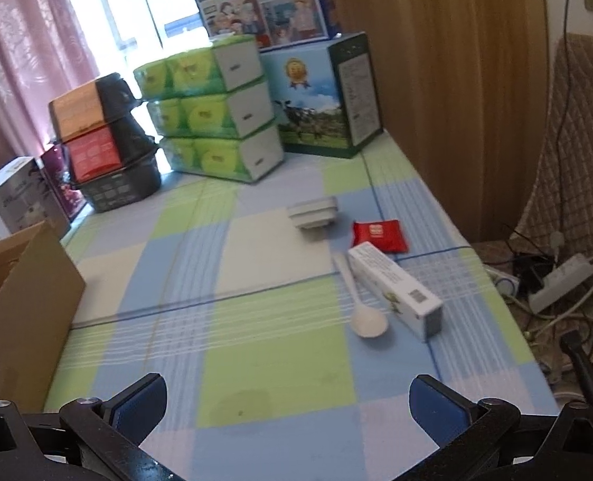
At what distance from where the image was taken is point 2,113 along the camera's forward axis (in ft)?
4.49

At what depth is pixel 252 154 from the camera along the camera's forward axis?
2.153 ft

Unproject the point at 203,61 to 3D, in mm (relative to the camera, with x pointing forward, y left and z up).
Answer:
(566, 143, 284)

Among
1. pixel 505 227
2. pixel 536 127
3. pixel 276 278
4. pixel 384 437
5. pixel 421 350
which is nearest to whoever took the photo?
pixel 384 437

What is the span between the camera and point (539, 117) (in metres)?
0.83

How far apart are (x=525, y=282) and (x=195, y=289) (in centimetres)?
63.9

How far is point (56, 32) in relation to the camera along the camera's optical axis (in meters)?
1.26

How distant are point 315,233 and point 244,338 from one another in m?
0.18

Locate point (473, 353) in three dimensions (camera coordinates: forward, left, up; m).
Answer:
(0.321, -0.161, -0.099)

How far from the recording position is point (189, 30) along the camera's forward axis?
1589 mm

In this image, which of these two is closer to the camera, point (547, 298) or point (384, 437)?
point (384, 437)

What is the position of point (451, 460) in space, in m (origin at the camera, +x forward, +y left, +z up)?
(0.062, -0.030, -0.041)

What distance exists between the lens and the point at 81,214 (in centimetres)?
79.0

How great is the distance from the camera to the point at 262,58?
0.65 meters

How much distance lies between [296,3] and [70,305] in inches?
23.33

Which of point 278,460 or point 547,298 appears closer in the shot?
point 278,460

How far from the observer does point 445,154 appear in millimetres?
874

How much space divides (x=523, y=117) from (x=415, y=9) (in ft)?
1.25

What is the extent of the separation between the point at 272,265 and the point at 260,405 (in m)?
0.20

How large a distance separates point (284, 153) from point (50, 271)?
1.550 ft

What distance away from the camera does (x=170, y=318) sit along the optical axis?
1.508ft

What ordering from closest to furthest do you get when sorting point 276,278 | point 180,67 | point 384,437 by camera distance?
1. point 384,437
2. point 276,278
3. point 180,67

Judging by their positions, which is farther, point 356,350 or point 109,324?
point 109,324
